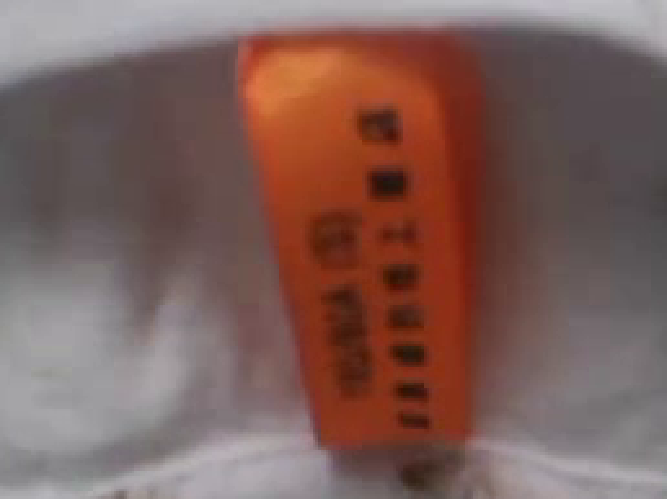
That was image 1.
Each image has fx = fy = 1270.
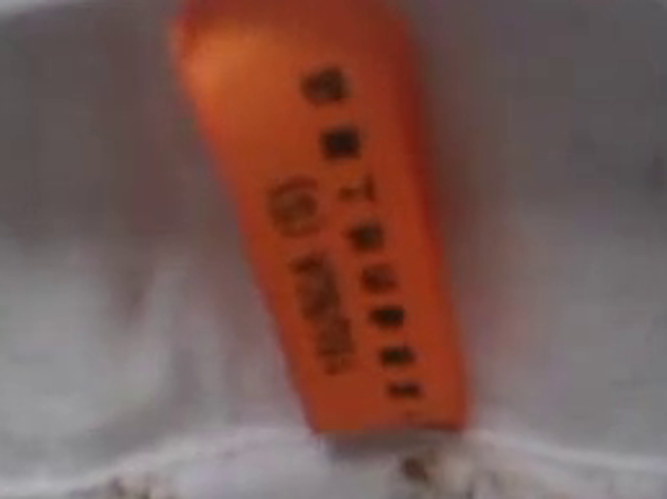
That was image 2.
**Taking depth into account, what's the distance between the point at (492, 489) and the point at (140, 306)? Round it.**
about 4 centimetres

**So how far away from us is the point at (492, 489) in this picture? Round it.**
about 12 centimetres

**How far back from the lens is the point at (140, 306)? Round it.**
about 11 centimetres

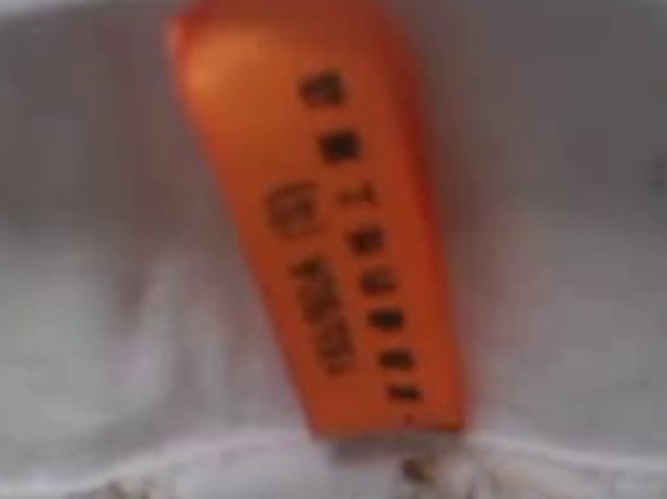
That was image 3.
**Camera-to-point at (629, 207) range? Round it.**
about 11 centimetres

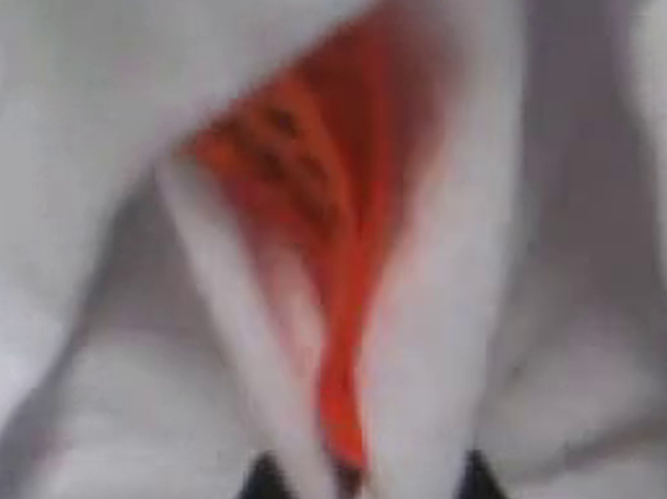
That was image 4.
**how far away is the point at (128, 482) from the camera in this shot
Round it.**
about 16 centimetres

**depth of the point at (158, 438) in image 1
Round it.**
about 11 centimetres

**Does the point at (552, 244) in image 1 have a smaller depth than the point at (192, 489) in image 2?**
yep

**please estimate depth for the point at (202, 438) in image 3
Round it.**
about 12 centimetres

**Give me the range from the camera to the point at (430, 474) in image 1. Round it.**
about 11 centimetres

